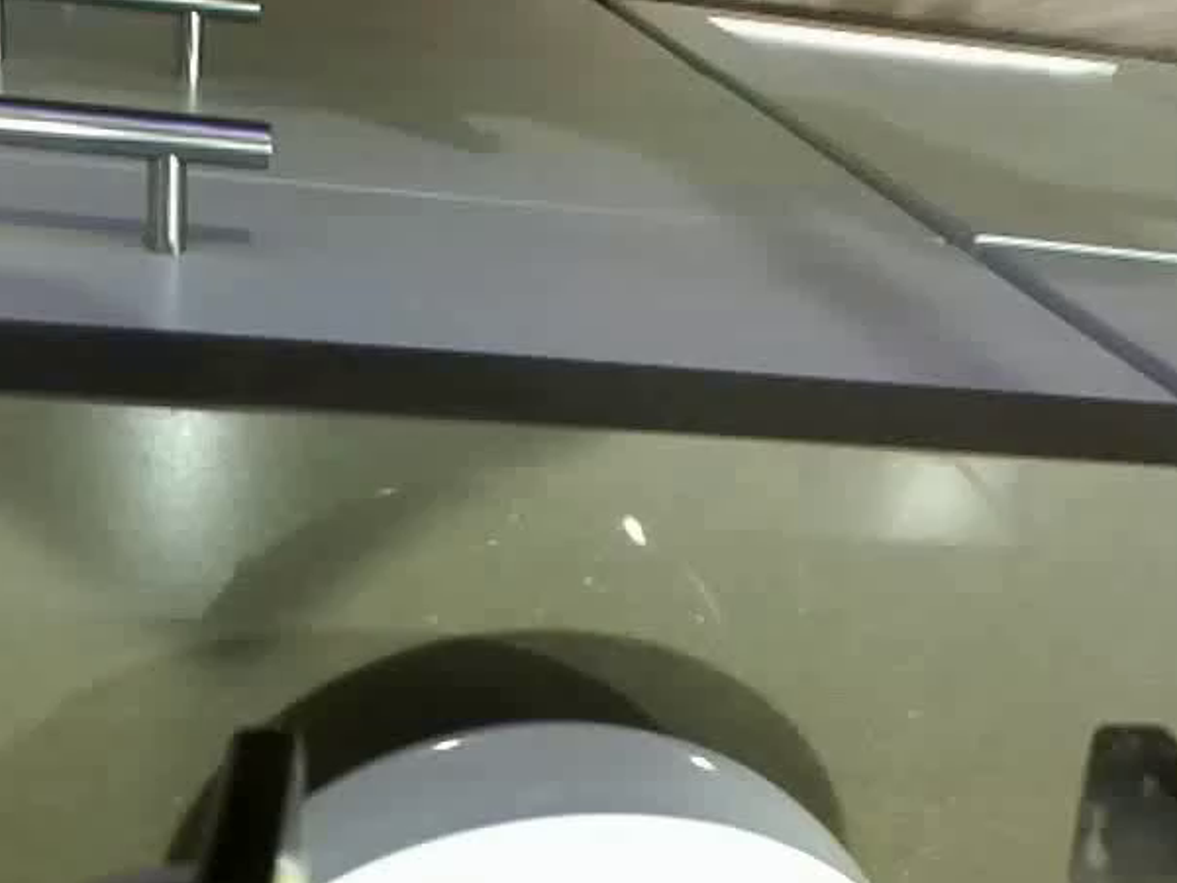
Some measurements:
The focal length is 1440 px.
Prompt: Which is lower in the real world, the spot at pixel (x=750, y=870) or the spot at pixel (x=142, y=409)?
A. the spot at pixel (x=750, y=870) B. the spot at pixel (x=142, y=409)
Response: B

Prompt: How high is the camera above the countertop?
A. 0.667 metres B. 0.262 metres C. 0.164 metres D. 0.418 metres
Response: B

